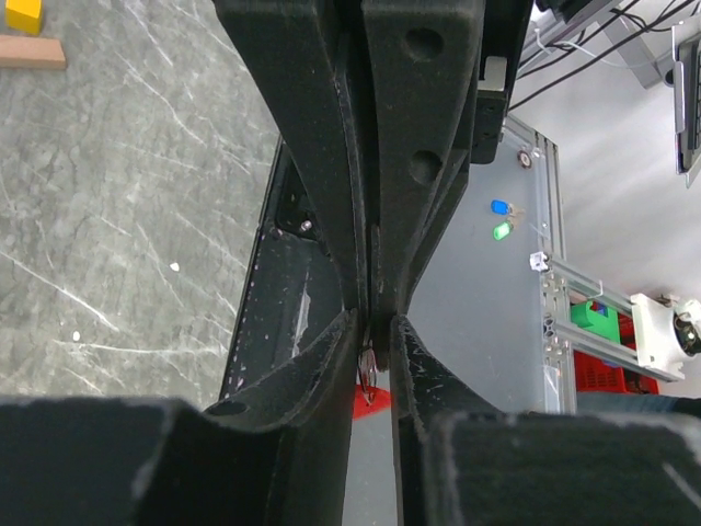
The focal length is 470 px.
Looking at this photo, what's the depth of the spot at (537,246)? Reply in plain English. Somewhere near 843mm.
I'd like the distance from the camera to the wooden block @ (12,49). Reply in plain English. Its depth is about 468mm.
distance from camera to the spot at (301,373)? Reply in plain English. 95mm from the camera.
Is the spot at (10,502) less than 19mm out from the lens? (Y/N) N
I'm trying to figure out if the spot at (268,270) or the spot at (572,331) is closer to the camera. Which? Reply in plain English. The spot at (268,270) is nearer the lens.
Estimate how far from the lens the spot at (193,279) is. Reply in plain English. Maybe 502mm.
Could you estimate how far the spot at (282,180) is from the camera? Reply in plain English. Estimated at 589mm.
